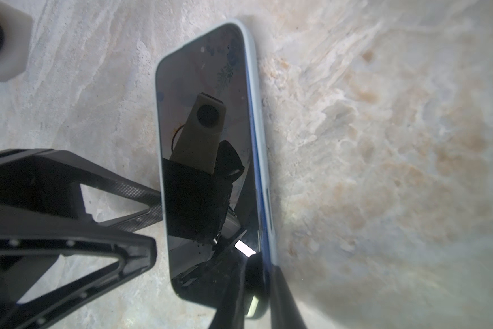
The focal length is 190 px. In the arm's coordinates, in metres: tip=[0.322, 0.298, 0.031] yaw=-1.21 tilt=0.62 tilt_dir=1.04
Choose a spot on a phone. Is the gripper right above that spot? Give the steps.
Phone: pixel (212, 146)
Where the gripper would land: (264, 266)
Error right in the image ≈ -0.034 m
Error up in the image ≈ 0.063 m
Image right, in the arm's axes = (cos(yaw), sin(yaw)) = (cos(-1.21), sin(-1.21)) = (0.353, -0.936)
Image up, in the arm's axes = (-sin(yaw), cos(yaw)) = (0.936, 0.353)
Move = error right · image right + error up · image up = -0.034 · (0.353, -0.936) + 0.063 · (0.936, 0.353) = (0.047, 0.054) m
New position = tip + move = (0.322, 0.298) + (0.047, 0.054) = (0.369, 0.352) m
Distance to move = √(0.047² + 0.054²) = 0.072 m
Lined up (within 0.02 m)? 0.072 ≥ 0.02, so no
